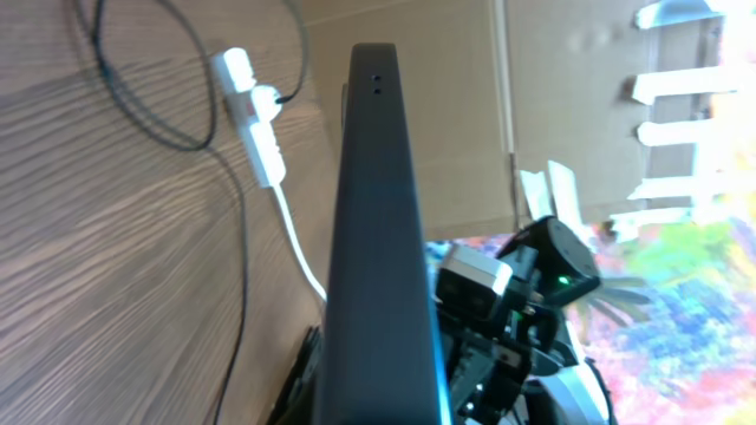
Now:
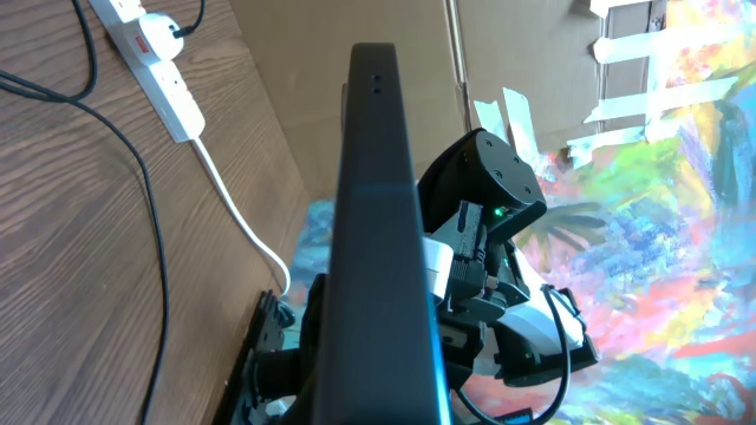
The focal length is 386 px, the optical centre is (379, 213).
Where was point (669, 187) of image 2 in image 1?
[720, 270]
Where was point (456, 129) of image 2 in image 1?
[502, 196]
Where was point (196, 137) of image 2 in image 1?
[276, 184]
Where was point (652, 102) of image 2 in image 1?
[699, 185]
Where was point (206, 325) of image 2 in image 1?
[264, 349]
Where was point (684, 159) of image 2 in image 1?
[736, 245]
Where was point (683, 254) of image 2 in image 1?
[738, 343]
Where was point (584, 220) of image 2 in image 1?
[627, 295]
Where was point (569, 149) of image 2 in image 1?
[613, 223]
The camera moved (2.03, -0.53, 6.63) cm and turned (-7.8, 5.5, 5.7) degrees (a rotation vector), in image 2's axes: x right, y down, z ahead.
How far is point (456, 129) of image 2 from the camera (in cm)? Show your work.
In image 1: (502, 196)
Lens distortion: small
Without the rotation = (502, 196) rotated by (7.8, -5.5, -5.7) degrees = (459, 134)
Parallax in y = 134 - 129 = 5 px, too small to triangulate
Depth by eye: about 92.5 cm
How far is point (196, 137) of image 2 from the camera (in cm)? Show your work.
In image 1: (276, 184)
Lens distortion: small
Without the rotation = (276, 184) rotated by (7.8, -5.5, -5.7) degrees = (228, 141)
Parallax in x = 228 - 196 = 32 px
Pixels from centre = 228 - 379 = -151 px
Depth = (focal length * move right - pixels from centre * move ahead) / parallax = (386 * 2.03 - (-151) * 6.63) / 32 = (783.58 - (-1001.13)) / 32 = 1784.71 / 32 = 55.8 cm
